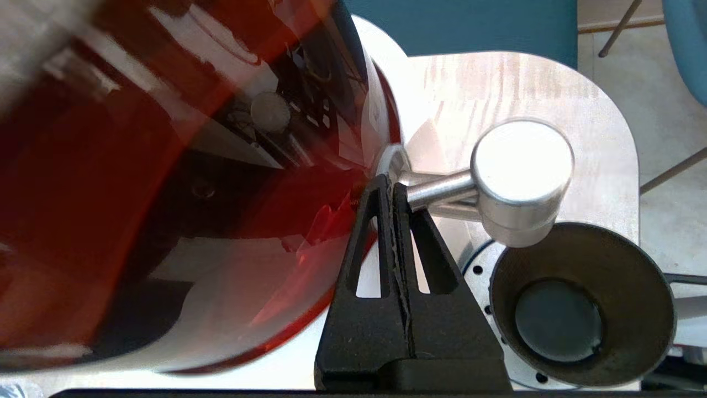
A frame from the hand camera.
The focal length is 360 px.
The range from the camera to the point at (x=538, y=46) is 76.0 centimeters.
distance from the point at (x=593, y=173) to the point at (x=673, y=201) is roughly 85.7 centimeters
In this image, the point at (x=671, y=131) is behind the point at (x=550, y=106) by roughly 61.7 centimeters.
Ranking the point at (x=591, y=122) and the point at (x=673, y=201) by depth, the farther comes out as the point at (x=673, y=201).
